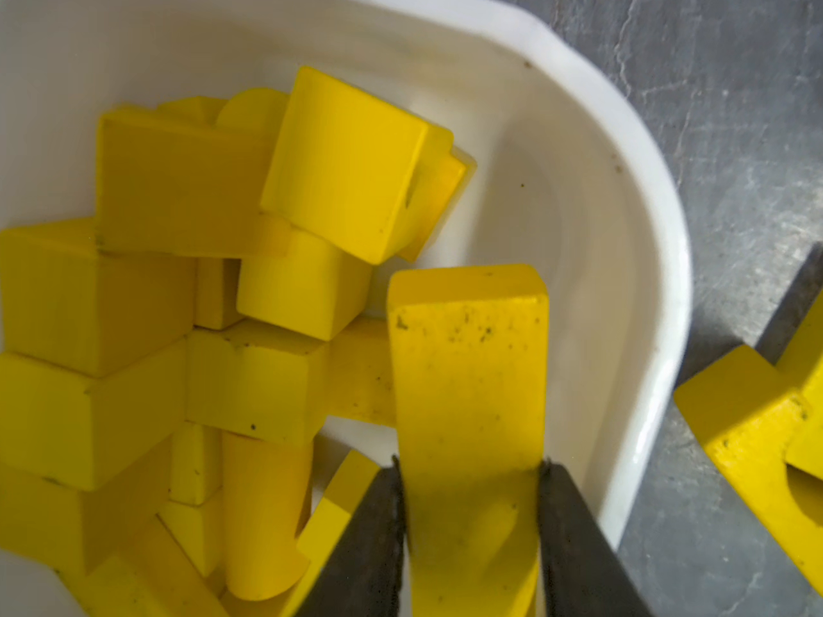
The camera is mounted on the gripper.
Q: fingertip offset to the long yellow block @ 469,373 in gripper frame in centimeters?
right by 0.1 cm, then up by 3.5 cm, then back by 0.4 cm
Q: fingertip offset to the white tray @ 643,189 in gripper frame in centimeters?
right by 3.1 cm, then up by 6.3 cm, then forward by 0.8 cm
